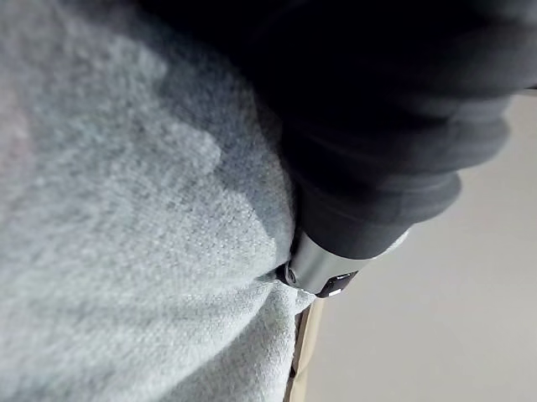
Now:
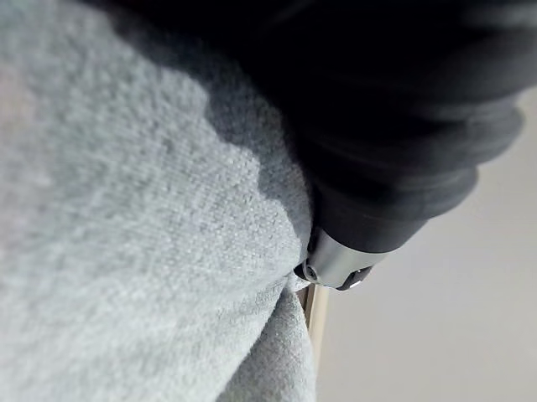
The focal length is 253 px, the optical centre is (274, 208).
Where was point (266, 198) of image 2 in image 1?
moved
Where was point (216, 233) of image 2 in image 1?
moved
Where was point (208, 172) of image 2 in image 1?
moved
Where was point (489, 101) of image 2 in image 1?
on the gripper
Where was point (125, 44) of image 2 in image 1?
moved
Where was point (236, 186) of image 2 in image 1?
moved
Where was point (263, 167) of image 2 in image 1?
moved
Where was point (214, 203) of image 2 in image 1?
moved
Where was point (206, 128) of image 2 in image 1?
moved
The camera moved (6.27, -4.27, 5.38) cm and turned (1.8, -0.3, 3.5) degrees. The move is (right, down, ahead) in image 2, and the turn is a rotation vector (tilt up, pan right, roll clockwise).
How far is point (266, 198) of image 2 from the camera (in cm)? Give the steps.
Same point in image 1: it moved, so can't triangulate
Depth ≈ 6.1 cm
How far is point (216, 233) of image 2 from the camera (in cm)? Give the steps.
Same point in image 1: it moved, so can't triangulate
Depth ≈ 5.5 cm
